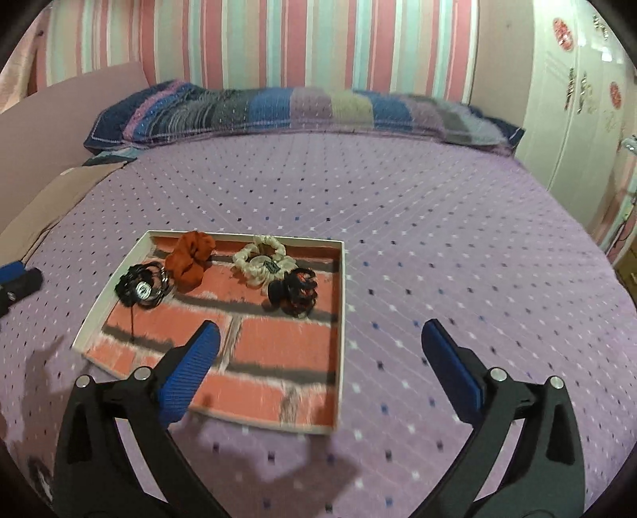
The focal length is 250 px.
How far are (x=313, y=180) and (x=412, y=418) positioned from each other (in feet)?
1.619

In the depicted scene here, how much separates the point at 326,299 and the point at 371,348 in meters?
0.085

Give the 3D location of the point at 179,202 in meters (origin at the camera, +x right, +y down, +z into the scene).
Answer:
(-0.310, -0.115, 0.484)

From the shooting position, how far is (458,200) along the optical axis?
514mm

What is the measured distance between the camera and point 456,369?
2.89 inches

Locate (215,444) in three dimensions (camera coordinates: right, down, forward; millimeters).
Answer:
(-97, 180, 166)

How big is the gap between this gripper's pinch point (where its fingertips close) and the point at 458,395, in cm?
8.0

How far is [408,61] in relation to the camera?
3.672 ft

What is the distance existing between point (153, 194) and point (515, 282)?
0.811 meters

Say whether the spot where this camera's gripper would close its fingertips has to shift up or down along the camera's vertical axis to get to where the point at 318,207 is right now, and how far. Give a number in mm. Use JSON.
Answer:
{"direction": "up", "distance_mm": 123}

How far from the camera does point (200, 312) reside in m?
0.281

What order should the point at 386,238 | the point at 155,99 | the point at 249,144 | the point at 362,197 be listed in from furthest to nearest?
the point at 155,99 → the point at 249,144 → the point at 362,197 → the point at 386,238

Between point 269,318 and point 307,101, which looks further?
point 307,101

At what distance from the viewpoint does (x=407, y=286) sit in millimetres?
325

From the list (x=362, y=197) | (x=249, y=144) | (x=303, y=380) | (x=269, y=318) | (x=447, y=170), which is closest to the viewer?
(x=303, y=380)

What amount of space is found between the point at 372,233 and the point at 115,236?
52.5cm

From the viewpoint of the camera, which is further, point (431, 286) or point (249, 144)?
point (249, 144)

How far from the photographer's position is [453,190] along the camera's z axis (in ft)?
1.813

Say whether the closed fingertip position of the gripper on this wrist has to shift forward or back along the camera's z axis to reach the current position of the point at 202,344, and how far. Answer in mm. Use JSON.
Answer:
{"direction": "back", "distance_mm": 34}

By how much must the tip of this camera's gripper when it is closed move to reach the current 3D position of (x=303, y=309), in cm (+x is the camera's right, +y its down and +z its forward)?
(-1.7, 2.9, 15.8)

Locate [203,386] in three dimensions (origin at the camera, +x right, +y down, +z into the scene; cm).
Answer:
(-12.0, 13.9, 21.1)

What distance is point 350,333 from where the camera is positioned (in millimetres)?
272

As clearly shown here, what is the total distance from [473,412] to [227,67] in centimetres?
177.5

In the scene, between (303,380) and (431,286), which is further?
(431,286)

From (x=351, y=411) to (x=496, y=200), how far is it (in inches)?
25.32

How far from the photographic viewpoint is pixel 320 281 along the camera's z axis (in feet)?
1.074

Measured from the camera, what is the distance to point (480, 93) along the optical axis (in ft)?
3.526
